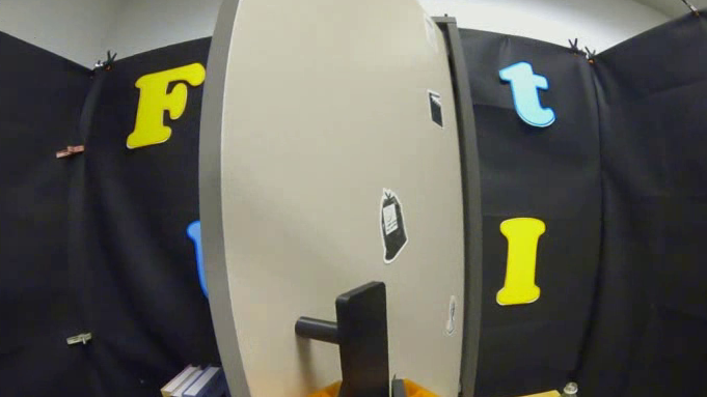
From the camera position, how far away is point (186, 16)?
39.20 inches

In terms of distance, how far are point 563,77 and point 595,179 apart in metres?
0.410

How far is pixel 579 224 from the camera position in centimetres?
87.7

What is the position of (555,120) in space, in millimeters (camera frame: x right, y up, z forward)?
(618, 301, 907)

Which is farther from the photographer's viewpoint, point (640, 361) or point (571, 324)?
point (571, 324)

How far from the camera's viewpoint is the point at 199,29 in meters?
0.980

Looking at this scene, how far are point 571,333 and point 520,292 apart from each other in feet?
0.903

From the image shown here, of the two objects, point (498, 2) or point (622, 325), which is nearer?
point (622, 325)

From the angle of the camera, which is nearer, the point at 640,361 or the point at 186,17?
the point at 640,361

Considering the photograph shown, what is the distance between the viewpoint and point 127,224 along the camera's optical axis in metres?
0.859

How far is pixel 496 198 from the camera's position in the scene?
0.891m

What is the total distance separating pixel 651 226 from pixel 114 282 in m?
1.599

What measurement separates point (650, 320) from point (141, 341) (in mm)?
1516

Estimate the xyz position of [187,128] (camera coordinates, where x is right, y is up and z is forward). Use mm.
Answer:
(-487, 251, 905)

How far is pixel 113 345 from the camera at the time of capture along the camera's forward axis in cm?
79.9

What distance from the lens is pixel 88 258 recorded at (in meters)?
0.831

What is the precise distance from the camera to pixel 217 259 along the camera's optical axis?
0.100 meters

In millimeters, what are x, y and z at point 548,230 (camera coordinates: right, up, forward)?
(571, -93, 880)

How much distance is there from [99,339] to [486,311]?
1.237 meters

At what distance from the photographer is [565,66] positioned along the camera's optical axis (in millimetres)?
927

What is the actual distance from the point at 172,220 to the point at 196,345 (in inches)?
16.74
